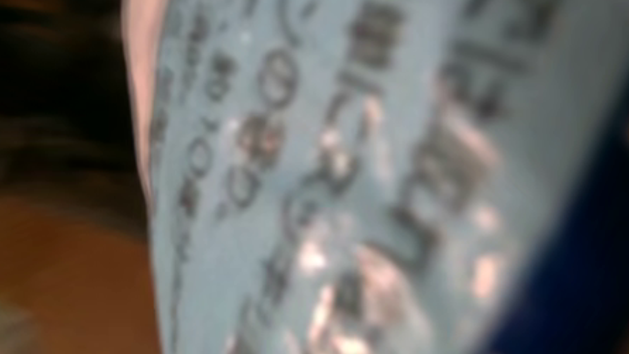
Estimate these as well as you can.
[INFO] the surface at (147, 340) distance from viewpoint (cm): 56
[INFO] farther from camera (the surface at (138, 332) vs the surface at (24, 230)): surface at (24, 230)
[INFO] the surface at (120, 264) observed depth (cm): 69
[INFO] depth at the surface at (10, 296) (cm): 87
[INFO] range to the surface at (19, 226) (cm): 85
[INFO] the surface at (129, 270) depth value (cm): 66
